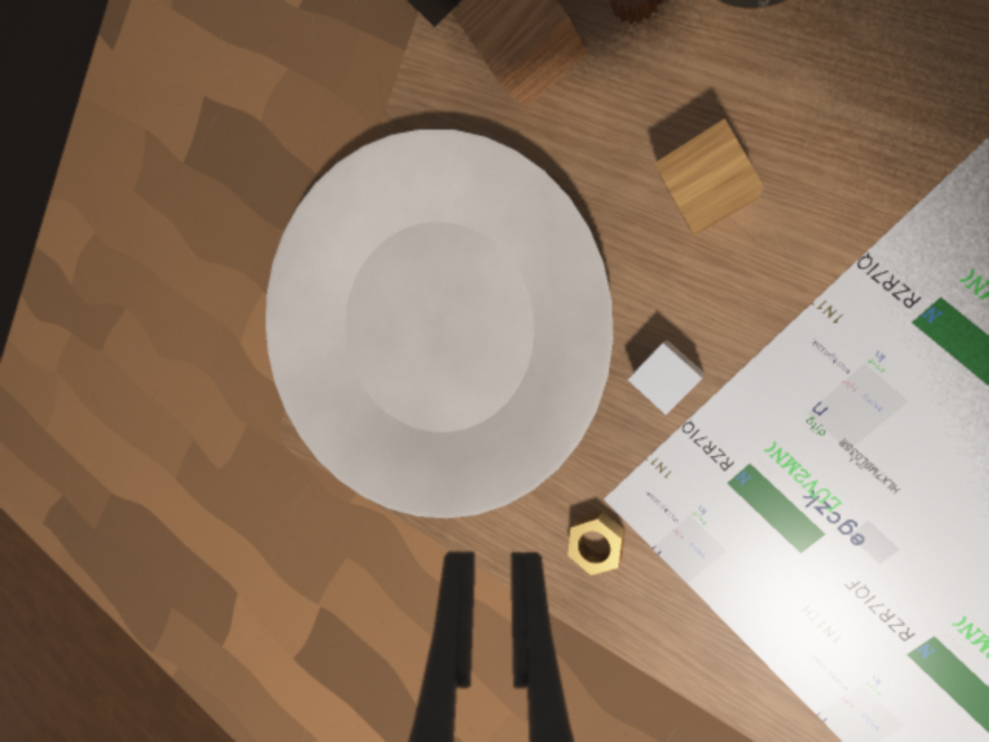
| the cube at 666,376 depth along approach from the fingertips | 0.163 m |
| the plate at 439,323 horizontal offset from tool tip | 0.031 m left |
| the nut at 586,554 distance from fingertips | 0.231 m |
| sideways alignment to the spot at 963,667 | 0.204 m right |
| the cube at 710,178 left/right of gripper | right |
